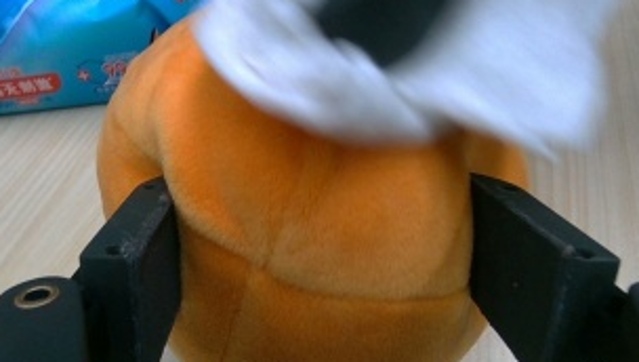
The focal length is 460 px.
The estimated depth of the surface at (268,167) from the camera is 3.0 inches.
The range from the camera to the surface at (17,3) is 8.6 inches.
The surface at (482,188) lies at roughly 3.5 inches from the camera.
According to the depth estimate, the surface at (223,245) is 3.1 inches from the camera.
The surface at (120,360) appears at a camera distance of 2.6 inches.
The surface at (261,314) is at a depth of 3.1 inches.
